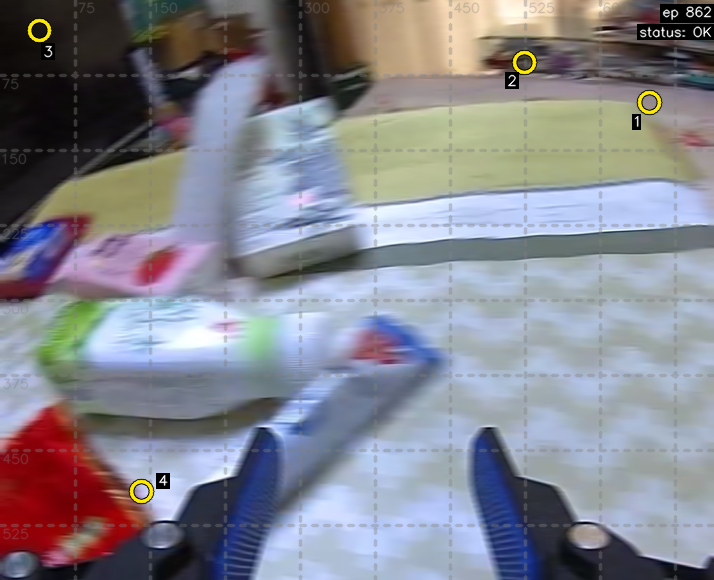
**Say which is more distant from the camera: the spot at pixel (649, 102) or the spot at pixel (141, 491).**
Probably the spot at pixel (649, 102).

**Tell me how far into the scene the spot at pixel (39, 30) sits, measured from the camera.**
Looks like 54.3 in.

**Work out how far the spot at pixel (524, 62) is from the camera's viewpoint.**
That's 85.9 in.

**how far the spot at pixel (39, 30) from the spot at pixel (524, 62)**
Estimated: 84.3 in.

